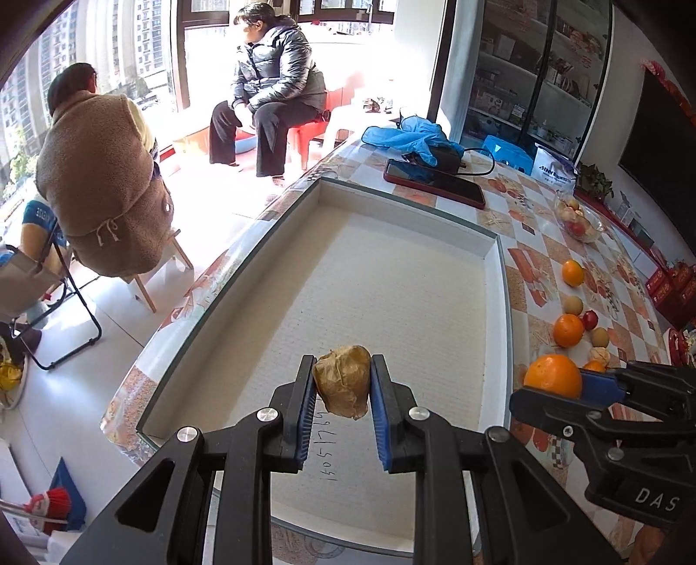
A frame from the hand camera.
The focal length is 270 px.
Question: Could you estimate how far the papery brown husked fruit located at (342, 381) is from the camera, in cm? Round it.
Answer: 10 centimetres.

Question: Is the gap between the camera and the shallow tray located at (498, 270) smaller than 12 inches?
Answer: Yep.

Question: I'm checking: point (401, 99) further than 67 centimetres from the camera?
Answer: Yep.

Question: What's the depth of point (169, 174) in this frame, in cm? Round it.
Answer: 142 centimetres.

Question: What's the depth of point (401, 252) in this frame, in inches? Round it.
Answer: 10 inches.

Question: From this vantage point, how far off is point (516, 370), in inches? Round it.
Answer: 8 inches.

